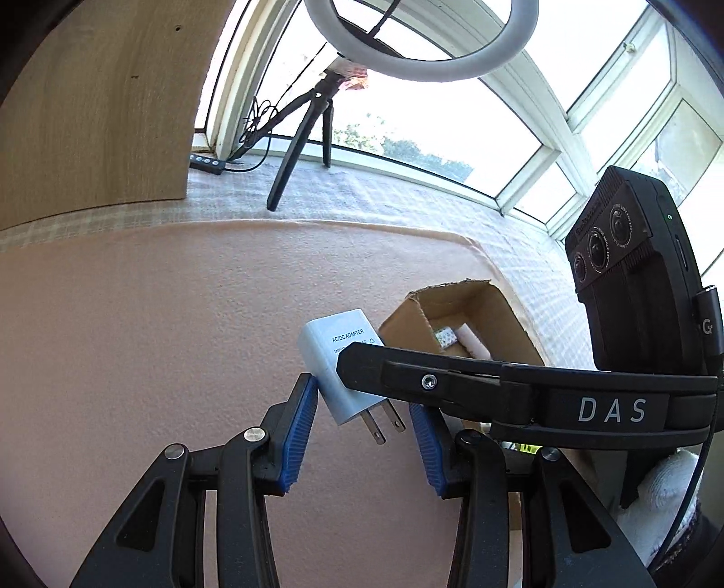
I want to know how far the box at <507, 317> is from the camera. Give it in mm. Answer: 323 millimetres
Could you tell me how far apart the adapter at <331, 362> and the box at <507, 317> really are? Give it in mm. Answer: 290 millimetres
If I'm looking through this camera, how far away is the adapter at <331, 362>? Give it in mm. Answer: 112 millimetres
I need to know if point <488, 92> is closer than 900 millimetres to the camera. Write 1 for yes and 0 for no. Answer: 1
what is distance of point <356, 430> to the camera
Give it in mm. Answer: 218 millimetres
Is it the case that point <161, 215> is closer to the camera than point <522, 284>? Write 1 for yes and 0 for no. Answer: 1
Along the viewing direction, how far away is point <302, 282>? Give it in mm. Answer: 281 millimetres
